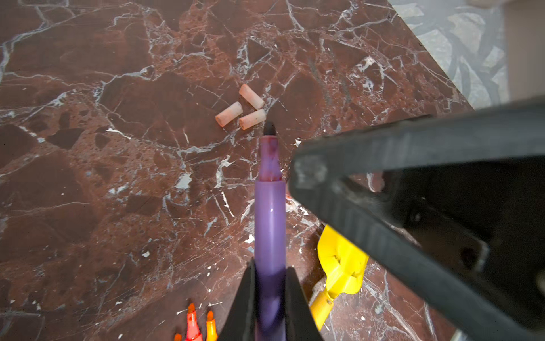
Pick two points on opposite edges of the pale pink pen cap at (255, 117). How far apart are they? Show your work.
True span ~ 3.9 cm
Opposite edges: (240, 125), (265, 113)
Span in the image = sqrt((265 - 240)**2 + (125 - 113)**2) = 28 px
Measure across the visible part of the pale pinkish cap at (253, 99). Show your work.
True span ~ 3.9 cm
Opposite edges: (241, 87), (262, 107)
Span in the image = sqrt((262 - 241)**2 + (107 - 87)**2) = 29 px
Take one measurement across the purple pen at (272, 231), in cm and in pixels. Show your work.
True span ~ 1.4 cm
Opposite edges: (255, 231), (285, 231)
Span in the image = 285 - 255 = 30 px
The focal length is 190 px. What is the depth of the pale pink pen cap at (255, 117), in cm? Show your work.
Distance = focal length * true span / span in the image = 190 * 3.9 / 28 = 26.5 cm
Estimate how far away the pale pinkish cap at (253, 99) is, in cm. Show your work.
Distance = focal length * true span / span in the image = 190 * 3.9 / 29 = 25.6 cm
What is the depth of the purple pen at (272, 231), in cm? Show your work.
Distance = focal length * true span / span in the image = 190 * 1.4 / 30 = 8.9 cm
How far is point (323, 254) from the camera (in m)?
0.22
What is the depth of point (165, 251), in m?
0.20
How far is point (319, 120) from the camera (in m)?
0.30
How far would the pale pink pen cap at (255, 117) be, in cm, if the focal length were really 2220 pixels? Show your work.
Distance = focal length * true span / span in the image = 2220 * 3.9 / 28 = 309.2 cm
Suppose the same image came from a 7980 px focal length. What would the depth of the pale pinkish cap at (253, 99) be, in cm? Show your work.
Distance = focal length * true span / span in the image = 7980 * 3.9 / 29 = 1073.2 cm
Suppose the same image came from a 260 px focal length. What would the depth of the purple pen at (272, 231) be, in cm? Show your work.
Distance = focal length * true span / span in the image = 260 * 1.4 / 30 = 12.1 cm
